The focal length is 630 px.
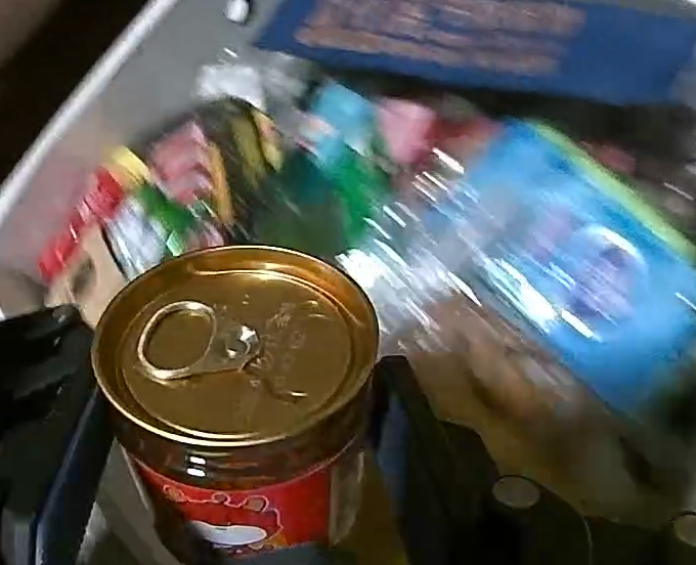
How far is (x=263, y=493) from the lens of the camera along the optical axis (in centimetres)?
10.5

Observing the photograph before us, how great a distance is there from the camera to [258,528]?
0.11m

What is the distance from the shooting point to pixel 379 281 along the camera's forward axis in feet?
0.86

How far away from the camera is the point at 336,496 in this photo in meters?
0.12

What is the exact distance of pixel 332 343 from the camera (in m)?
0.11

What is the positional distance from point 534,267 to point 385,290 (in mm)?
64

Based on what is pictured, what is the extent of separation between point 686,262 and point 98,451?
235 millimetres

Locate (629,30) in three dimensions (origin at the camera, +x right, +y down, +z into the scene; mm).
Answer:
(122, -99, 230)

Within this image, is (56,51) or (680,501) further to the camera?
(56,51)

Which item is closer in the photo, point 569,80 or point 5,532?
point 5,532

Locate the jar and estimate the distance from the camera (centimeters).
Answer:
(244, 400), 10.0 centimeters

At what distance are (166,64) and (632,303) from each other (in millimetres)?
290

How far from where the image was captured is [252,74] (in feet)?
1.19

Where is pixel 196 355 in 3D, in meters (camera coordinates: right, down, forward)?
(-0.026, 0.013, 0.105)

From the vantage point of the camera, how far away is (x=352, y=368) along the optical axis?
106 millimetres

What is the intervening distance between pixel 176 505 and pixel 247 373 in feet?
0.10

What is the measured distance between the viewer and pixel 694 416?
223 millimetres

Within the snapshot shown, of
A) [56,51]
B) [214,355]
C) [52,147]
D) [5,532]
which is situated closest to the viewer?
[5,532]
